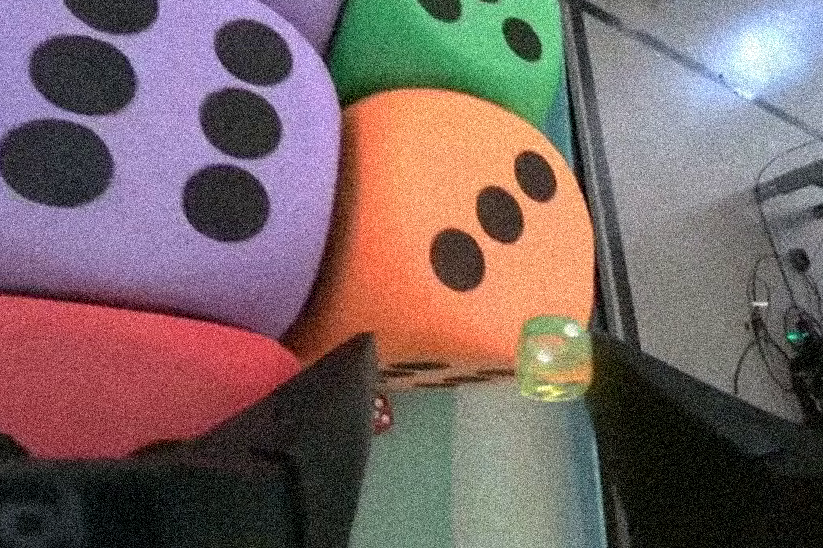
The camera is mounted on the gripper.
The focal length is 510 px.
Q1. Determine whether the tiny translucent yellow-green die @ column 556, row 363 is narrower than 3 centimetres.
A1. yes

